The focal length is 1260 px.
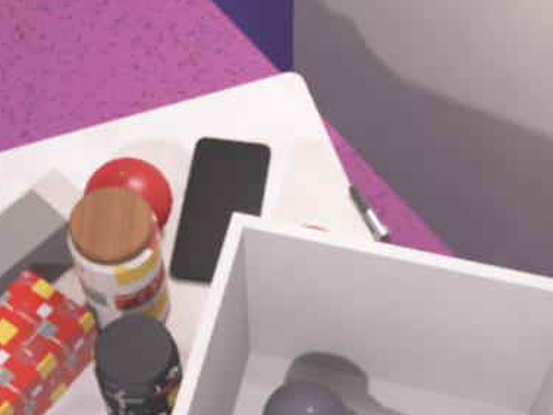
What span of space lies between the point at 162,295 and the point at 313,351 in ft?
0.439

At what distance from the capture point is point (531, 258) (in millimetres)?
1644

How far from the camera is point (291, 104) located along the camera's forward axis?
121.5 centimetres

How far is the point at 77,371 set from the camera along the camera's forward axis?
106.3 centimetres

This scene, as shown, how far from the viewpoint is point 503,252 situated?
5.584 ft

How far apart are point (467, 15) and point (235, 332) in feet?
2.064

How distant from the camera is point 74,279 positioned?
1119mm

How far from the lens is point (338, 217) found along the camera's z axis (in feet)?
3.773

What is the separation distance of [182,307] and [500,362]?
11.35 inches

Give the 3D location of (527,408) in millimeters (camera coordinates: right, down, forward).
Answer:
(210, 168, 1043)

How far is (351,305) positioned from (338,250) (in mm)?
84

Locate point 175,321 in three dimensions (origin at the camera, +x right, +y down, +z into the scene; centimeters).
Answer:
(-8.8, 9.9, 109.7)

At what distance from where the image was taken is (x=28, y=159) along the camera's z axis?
1.184 meters

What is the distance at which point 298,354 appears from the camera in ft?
3.474
